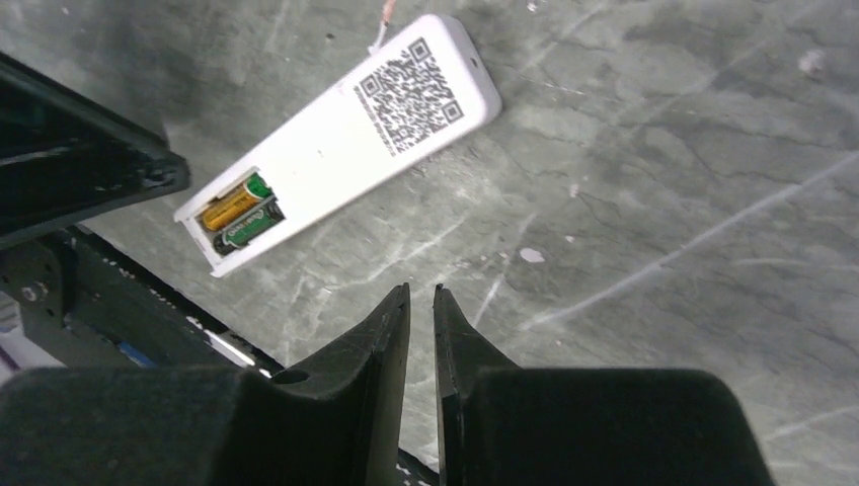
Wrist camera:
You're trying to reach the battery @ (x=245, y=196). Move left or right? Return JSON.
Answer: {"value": "left"}
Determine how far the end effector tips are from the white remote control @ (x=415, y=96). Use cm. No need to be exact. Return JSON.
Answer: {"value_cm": 6}
